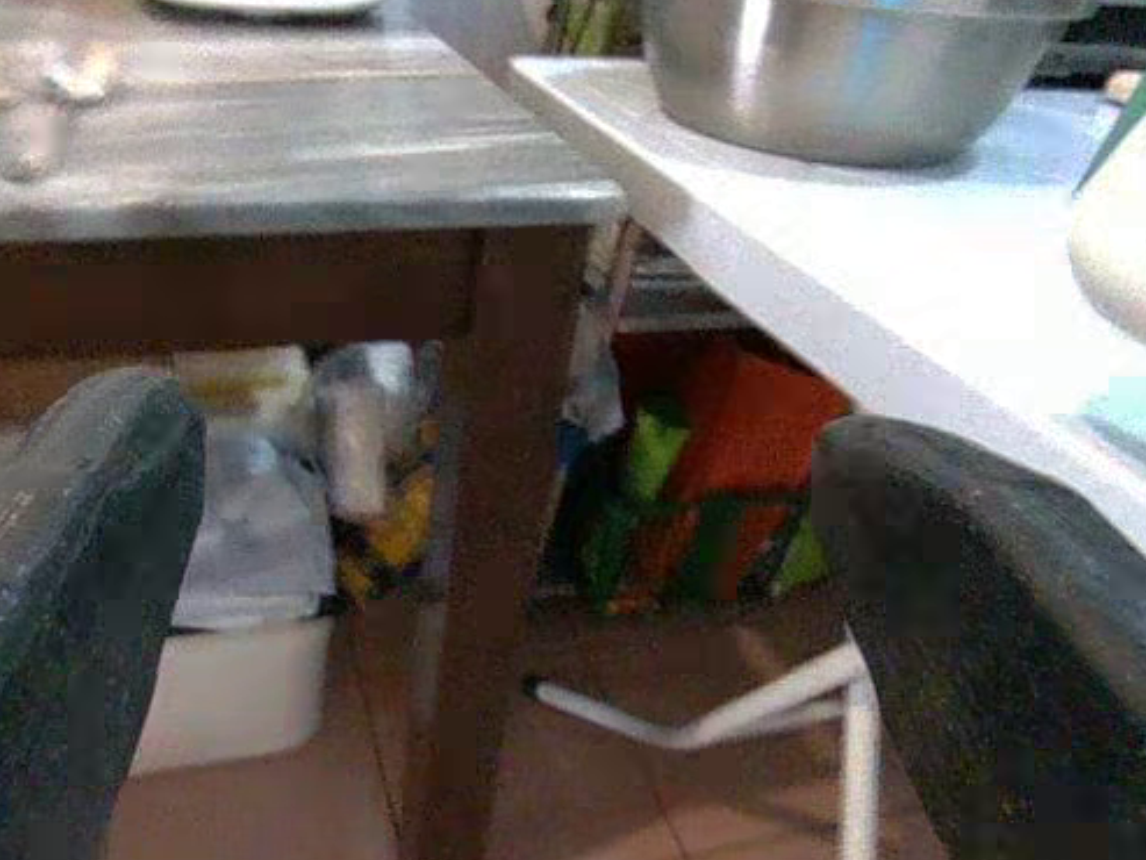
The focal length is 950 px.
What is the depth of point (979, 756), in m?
0.07
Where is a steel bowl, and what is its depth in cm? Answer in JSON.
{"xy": [793, 49], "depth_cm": 52.9}
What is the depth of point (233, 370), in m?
1.06
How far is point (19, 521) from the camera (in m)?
0.07
